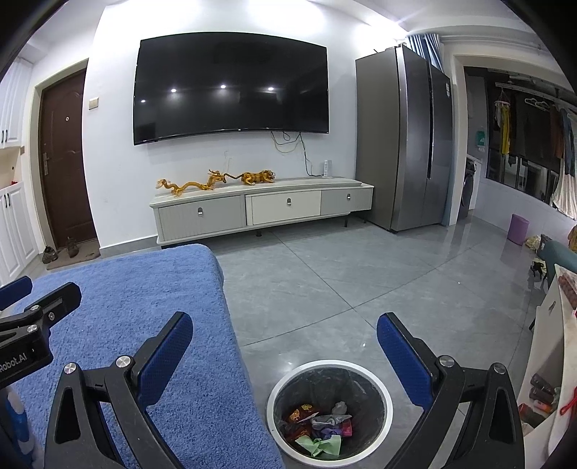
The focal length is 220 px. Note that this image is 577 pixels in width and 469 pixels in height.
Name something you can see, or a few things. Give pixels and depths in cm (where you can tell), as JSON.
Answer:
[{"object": "white-rimmed trash bin", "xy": [383, 391], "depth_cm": 36.4}, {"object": "grey tiled floor", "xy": [325, 289], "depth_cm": 114.7}, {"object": "low TV cabinet", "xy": [260, 213], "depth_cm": 157.4}, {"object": "purple bucket", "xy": [518, 229]}]

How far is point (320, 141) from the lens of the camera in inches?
72.16

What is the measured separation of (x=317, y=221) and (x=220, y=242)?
0.937m

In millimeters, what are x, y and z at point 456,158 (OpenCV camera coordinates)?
(1903, -1027, 1765)

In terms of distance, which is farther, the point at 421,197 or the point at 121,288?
the point at 421,197

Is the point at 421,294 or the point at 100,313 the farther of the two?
the point at 421,294

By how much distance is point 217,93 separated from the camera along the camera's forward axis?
1.259 m

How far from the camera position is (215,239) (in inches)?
67.29

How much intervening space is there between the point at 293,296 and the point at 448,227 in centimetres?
224.7

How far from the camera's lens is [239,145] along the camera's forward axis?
5.137ft

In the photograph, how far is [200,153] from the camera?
57.55 inches

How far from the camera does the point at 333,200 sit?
1.790 metres

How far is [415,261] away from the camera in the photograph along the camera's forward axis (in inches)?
55.13

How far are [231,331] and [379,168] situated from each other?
6.506 feet

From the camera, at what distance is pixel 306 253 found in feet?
4.974

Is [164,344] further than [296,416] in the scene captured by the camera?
No

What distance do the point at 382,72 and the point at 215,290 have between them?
2.179 meters

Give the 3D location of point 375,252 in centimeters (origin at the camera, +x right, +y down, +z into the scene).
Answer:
(65.4, 1.4, 152.4)
